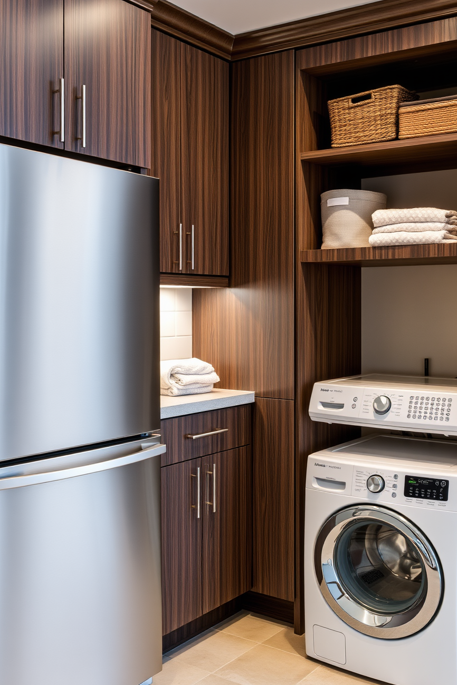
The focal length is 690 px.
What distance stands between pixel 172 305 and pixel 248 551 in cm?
113

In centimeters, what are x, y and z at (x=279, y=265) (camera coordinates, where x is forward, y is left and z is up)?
(286, -21, 32)

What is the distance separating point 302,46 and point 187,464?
1.71 metres

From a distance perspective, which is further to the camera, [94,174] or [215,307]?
[215,307]

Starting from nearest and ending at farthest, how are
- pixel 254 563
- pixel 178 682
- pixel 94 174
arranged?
1. pixel 94 174
2. pixel 178 682
3. pixel 254 563

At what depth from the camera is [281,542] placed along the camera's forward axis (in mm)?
2870

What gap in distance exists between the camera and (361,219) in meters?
2.78

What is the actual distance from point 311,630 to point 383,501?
60 cm

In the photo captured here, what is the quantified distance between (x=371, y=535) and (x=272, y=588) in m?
0.61

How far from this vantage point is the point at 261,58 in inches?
114

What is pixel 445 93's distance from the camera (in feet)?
9.86

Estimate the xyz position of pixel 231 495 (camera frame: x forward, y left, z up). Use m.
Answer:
(2.86, -0.01, -0.63)

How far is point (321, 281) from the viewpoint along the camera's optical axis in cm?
295

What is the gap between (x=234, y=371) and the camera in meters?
3.01

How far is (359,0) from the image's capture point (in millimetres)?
2544

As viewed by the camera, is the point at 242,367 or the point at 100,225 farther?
the point at 242,367

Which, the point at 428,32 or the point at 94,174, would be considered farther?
the point at 428,32

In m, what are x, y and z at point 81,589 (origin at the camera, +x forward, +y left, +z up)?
(2.03, 0.43, -0.72)

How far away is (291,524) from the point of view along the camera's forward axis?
2835mm

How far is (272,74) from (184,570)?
6.60ft

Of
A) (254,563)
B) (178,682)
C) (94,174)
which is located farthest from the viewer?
(254,563)

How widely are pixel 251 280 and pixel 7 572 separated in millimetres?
1576

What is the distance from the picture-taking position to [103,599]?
6.89 feet
